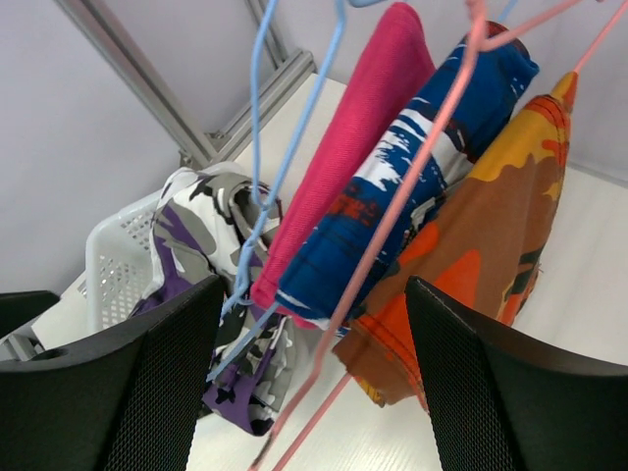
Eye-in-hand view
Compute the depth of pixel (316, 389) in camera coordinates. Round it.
0.49 m
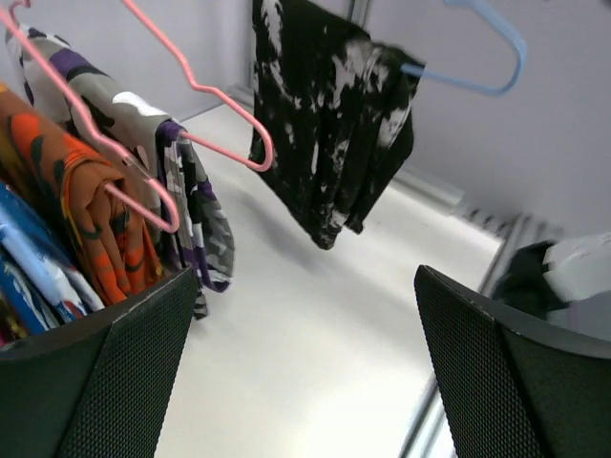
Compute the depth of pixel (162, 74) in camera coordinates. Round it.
0.77 m
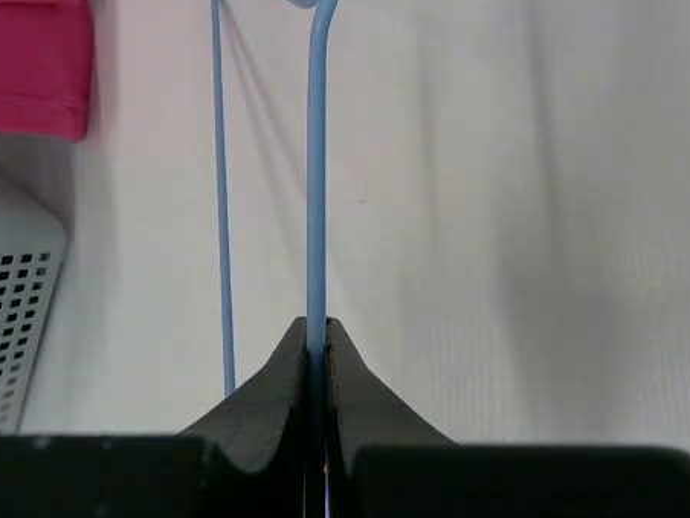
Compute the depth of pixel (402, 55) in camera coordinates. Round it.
0.25 m
